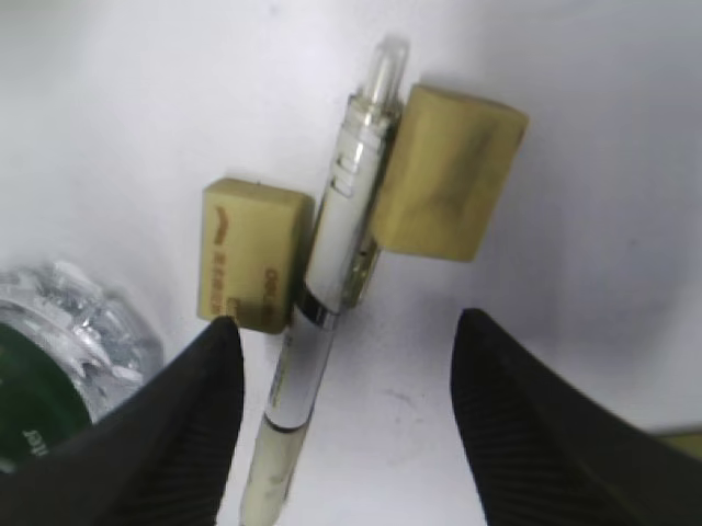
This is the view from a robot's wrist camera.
A straight line from the bottle located at x=44, y=363 to pixel x=575, y=284 would be five inches long.
The estimated depth of the bottle located at x=44, y=363 from the camera is four inches.
From the lens, pixel x=582, y=112 is about four inches away.
Seen from the camera, pixel x=406, y=504 lies at a depth of six inches.
As far as I can tell, pixel x=265, y=144 is five inches from the camera.
